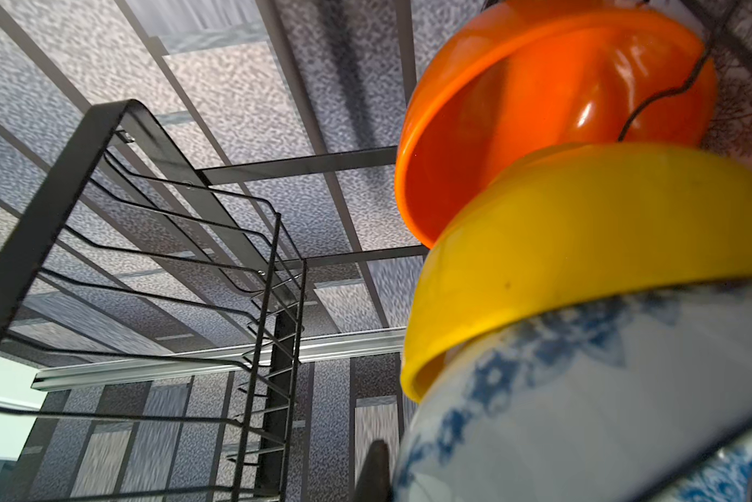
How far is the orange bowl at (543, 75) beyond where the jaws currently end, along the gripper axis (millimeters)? That'd be 102 millimeters.
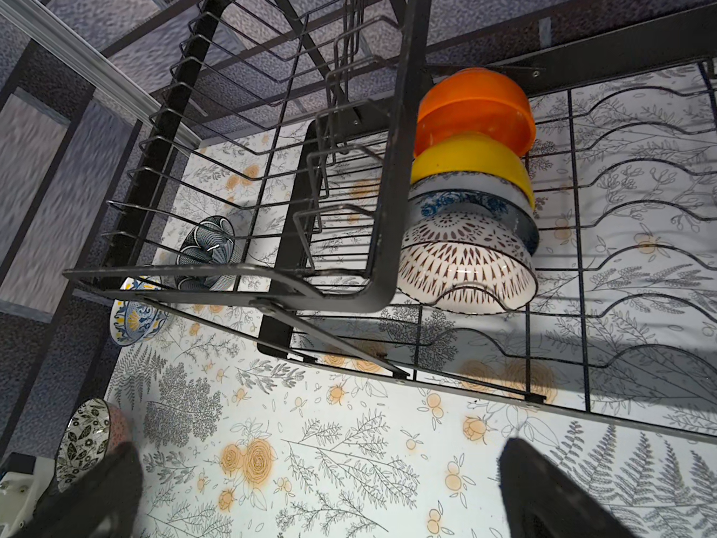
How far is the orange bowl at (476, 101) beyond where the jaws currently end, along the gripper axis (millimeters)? That'd be 266 millimeters.
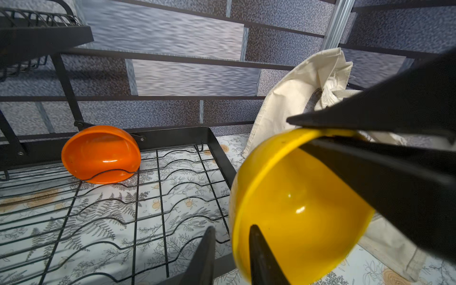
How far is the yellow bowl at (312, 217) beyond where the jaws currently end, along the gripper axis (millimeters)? That'd be 30 millimeters.
